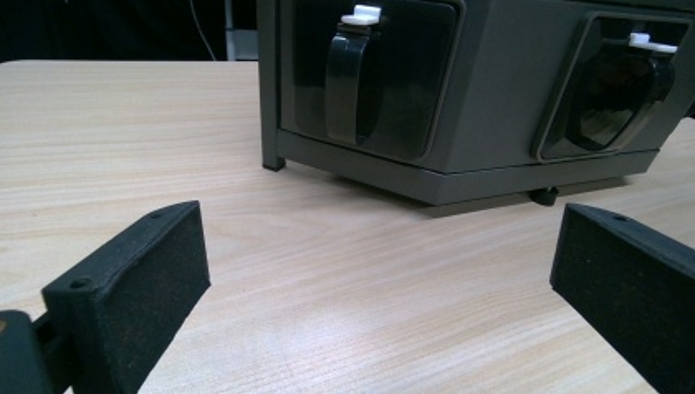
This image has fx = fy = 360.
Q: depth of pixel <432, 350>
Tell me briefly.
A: That's 9.5 centimeters.
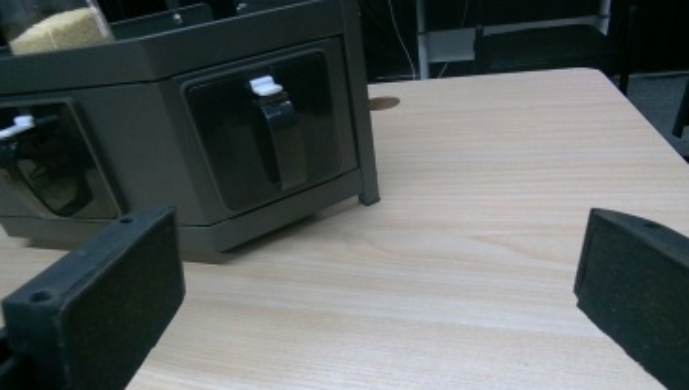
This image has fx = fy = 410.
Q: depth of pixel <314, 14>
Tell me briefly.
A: That's 27.1 centimeters.
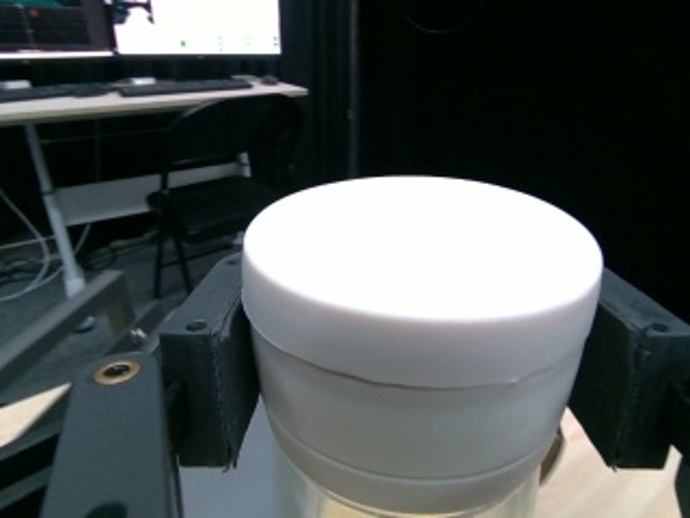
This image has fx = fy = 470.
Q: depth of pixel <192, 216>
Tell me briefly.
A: That's 151.1 centimeters.
